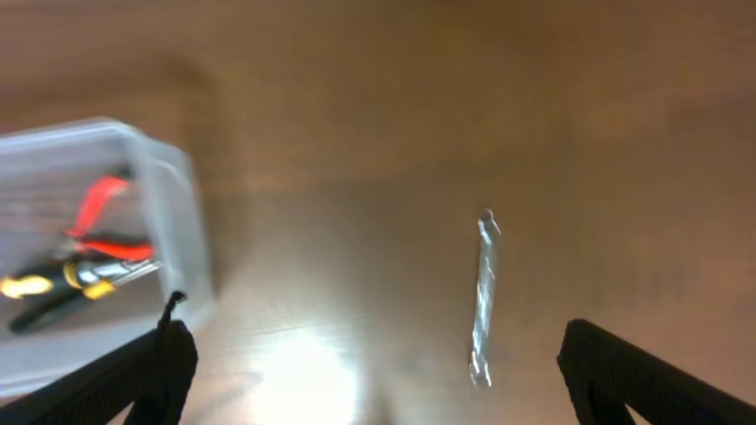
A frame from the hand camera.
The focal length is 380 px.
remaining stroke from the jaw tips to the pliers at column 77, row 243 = 0.253 meters
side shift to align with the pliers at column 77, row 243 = left 0.294 meters
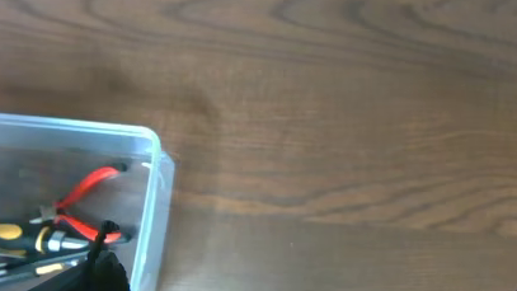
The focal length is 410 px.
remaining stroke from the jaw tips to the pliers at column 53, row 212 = 0.289 meters
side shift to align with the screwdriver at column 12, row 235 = left 0.312 meters
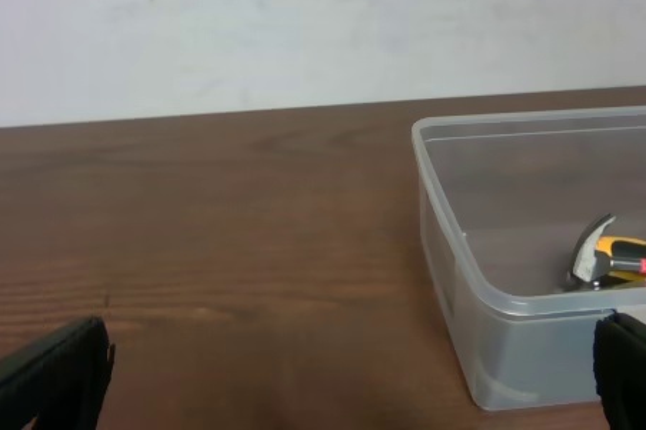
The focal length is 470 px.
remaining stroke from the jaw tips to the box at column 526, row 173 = 0.259 meters
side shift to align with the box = right 0.126 meters
